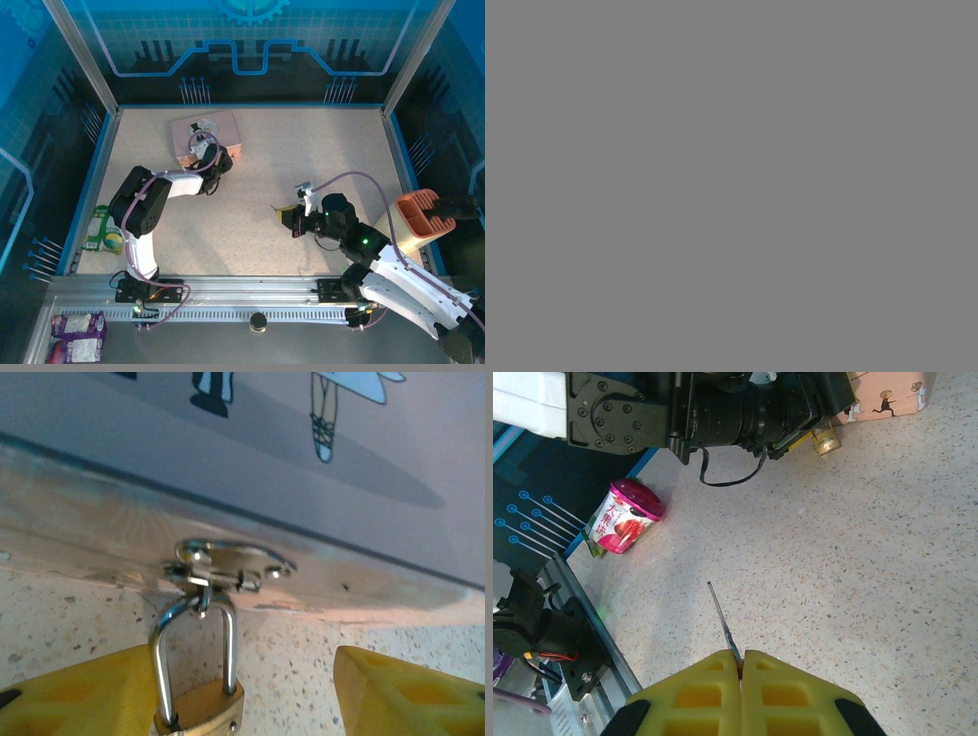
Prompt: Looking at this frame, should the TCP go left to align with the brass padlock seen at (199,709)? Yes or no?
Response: yes

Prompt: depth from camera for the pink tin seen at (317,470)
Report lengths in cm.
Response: 5.5

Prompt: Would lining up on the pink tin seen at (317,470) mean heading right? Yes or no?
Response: yes

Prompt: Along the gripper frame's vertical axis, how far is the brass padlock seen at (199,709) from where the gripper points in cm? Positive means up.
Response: -1.4

